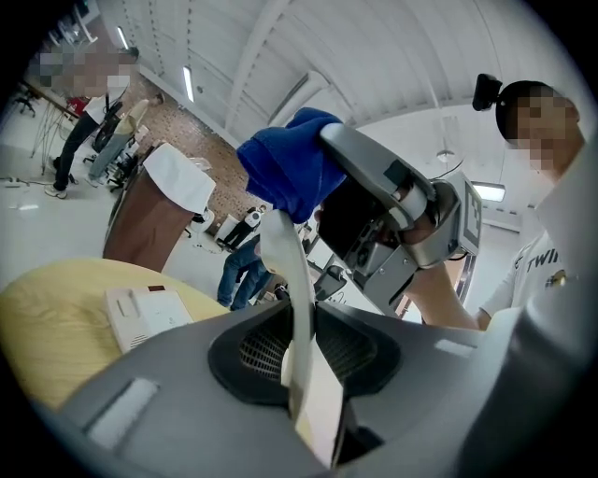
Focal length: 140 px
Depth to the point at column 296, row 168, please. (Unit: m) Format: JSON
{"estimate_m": 0.108}
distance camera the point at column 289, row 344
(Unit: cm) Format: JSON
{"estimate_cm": 7.8}
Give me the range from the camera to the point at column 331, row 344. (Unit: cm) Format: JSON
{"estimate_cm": 6.5}
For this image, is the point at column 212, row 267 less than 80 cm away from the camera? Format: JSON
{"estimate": false}
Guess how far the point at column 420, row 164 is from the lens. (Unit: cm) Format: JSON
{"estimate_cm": 152.8}
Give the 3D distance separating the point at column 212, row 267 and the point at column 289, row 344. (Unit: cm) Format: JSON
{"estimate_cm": 250.0}
